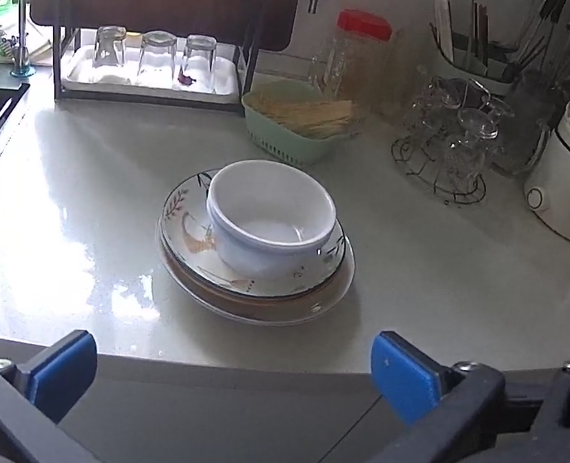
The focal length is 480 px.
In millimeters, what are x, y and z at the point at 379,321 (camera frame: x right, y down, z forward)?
(101, 95, 504)

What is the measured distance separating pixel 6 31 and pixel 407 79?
71.6 cm

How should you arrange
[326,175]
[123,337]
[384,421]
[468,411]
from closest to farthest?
[468,411] → [123,337] → [384,421] → [326,175]

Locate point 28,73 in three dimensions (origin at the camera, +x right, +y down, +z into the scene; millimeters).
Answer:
(-418, -263, 697)

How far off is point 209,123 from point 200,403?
0.408m

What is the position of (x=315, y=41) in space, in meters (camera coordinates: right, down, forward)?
(0.058, -0.337, 0.822)

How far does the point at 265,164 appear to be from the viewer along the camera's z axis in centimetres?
49.8

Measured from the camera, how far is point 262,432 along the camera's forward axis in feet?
1.763

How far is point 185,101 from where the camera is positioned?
709 mm

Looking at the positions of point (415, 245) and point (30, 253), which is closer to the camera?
point (30, 253)

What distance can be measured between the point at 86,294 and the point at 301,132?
0.358 m

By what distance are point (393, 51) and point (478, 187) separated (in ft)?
0.884

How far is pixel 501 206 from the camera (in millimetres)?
745

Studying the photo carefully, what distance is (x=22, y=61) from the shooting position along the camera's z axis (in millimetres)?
682

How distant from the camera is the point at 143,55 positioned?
69.3cm

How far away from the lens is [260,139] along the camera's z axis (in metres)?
0.664

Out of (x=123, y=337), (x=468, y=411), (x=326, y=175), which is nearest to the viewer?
(x=468, y=411)

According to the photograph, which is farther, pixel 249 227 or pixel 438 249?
pixel 438 249

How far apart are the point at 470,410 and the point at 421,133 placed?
26.98 inches

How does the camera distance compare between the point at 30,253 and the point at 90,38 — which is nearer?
the point at 30,253

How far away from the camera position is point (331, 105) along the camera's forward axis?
0.643 metres

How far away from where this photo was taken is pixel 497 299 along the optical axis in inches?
22.75

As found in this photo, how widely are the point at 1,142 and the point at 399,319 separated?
0.543 meters
